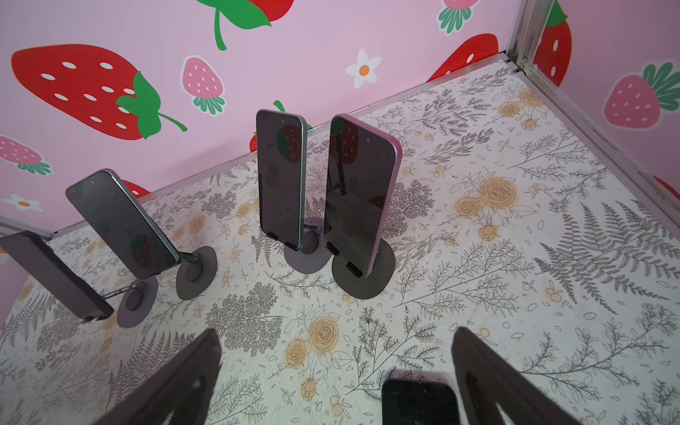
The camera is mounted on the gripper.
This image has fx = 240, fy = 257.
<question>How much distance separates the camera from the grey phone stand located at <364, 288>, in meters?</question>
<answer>Somewhere near 0.307 m.</answer>
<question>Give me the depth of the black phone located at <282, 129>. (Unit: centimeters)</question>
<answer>I'd say 25.1 cm.</answer>
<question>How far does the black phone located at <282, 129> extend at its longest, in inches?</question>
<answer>Probably 5.7 in.</answer>
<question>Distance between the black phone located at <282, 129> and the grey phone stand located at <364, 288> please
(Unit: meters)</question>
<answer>They're about 0.206 m apart.</answer>
